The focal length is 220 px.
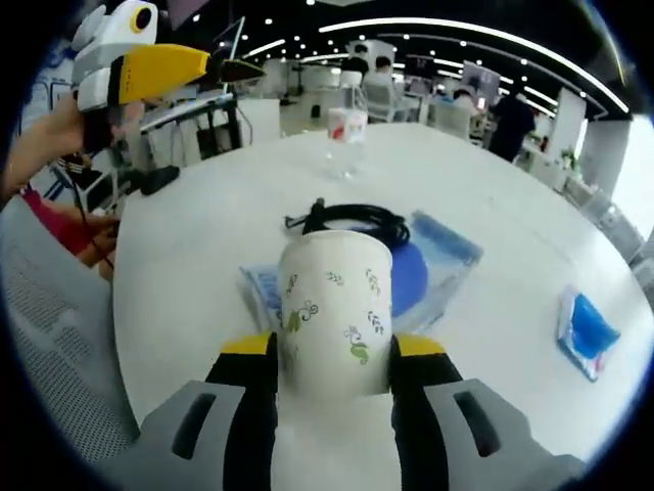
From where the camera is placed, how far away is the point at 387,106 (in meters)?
2.32

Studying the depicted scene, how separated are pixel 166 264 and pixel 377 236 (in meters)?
0.23

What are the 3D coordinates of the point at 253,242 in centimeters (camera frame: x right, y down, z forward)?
(-8.4, 0.2, 22.4)

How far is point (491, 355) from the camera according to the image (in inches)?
5.12

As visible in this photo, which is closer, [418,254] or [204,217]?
[418,254]

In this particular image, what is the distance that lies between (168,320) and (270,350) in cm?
13.2

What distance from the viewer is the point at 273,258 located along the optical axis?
20.8cm

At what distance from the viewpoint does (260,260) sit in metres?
0.20

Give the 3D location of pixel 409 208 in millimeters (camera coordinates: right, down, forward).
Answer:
(108, -46, 290)

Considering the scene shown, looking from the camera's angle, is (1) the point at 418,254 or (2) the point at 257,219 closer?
(1) the point at 418,254

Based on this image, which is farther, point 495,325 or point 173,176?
point 173,176

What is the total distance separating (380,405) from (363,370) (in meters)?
0.07

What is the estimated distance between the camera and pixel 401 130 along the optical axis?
710mm

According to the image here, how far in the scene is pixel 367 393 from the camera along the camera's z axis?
0.07 m

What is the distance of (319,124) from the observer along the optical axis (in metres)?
4.26

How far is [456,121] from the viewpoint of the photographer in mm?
1747

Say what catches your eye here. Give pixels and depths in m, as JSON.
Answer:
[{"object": "paper cup", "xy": [336, 311], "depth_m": 0.088}, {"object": "white table", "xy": [184, 256], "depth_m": 0.201}]

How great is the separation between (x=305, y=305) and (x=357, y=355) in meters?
0.03
